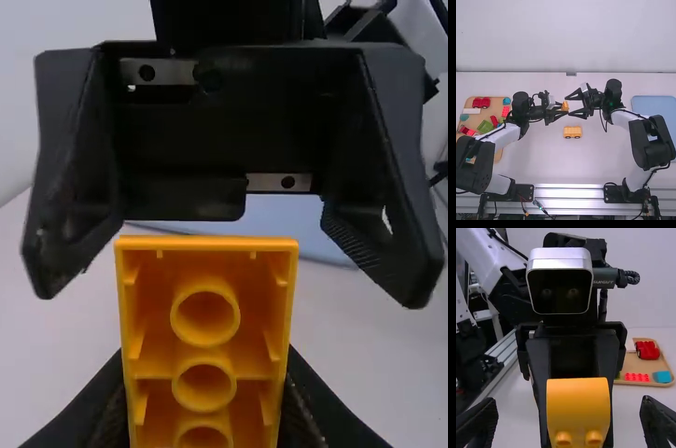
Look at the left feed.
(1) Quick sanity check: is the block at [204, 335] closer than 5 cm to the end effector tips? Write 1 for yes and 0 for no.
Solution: 1
